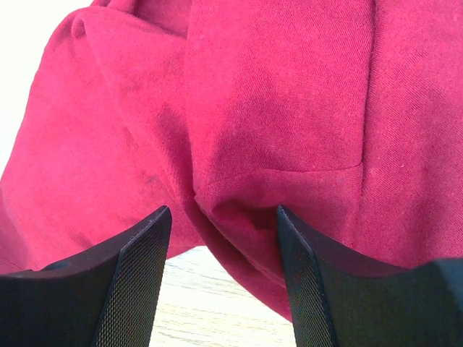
The t-shirt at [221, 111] lies roughly 5.2 centimeters from the fingertips.
